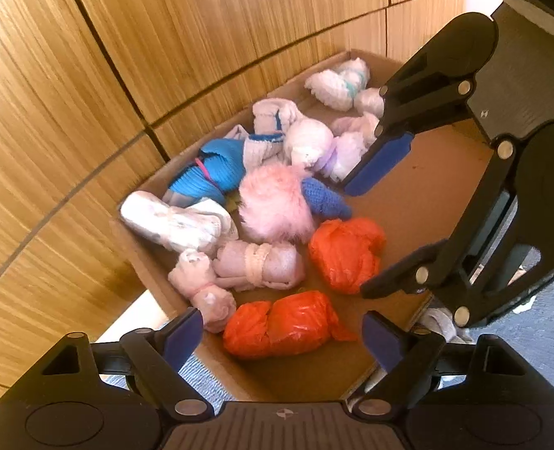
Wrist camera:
What's the depth of the open brown cardboard box at [152, 270] in this frame?
1. 0.370 m
2. 0.206 m
3. 1.198 m
4. 0.666 m
-> 2
Give me the depth of the fluffy pink fur ball at [275, 203].
1. 0.121 m
2. 0.211 m
-> 2
Who's closer to the camera, the surface at [494, 211] or the wooden panelled wall at [77, 87]?
1. the surface at [494, 211]
2. the wooden panelled wall at [77, 87]
-> 1
Could you estimate how far the surface at [212, 195] is from the camera?
1. 0.244 m
2. 0.168 m
-> 1
Can you tell how far the surface at [313, 69] is from the camera?
1. 0.586 m
2. 0.304 m
-> 2
Report the depth value at the surface at [86, 227].
1. 0.108 m
2. 0.514 m
3. 0.050 m
4. 0.236 m
-> 4
Give me the depth of the surface at [26, 191].
1. 0.177 m
2. 0.109 m
-> 1
What depth does the camera see the surface at [222, 224] at?
1. 0.233 m
2. 0.148 m
-> 1
